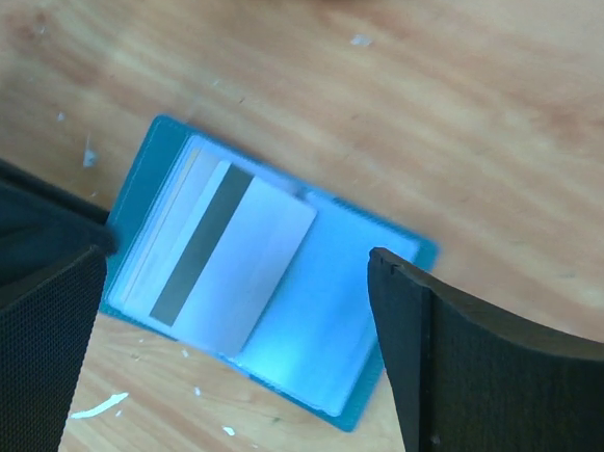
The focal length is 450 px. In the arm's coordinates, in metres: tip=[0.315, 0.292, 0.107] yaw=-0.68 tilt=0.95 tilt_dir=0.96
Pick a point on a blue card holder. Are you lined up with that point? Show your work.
Blue card holder: at (167, 135)
Going straight down, the gripper lands at: (255, 251)
Gap right in the image ≈ -0.042 m
Gap up in the image ≈ 0.056 m
Image right, in the arm's axes = (cos(yaw), sin(yaw)) = (cos(-0.68), sin(-0.68)) = (0.778, -0.629)
Image up, in the arm's axes = (-sin(yaw), cos(yaw)) = (0.629, 0.778)
Move = gap right × image right + gap up × image up = -0.042 × (0.778, -0.629) + 0.056 × (0.629, 0.778) = (0.003, 0.070) m
New position = tip + move = (0.315, 0.292) + (0.003, 0.070) = (0.318, 0.362) m
Distance to move = √(0.003² + 0.070²) = 0.070 m
Lined up (within 0.02 m)? 0.070 ≥ 0.02, so no
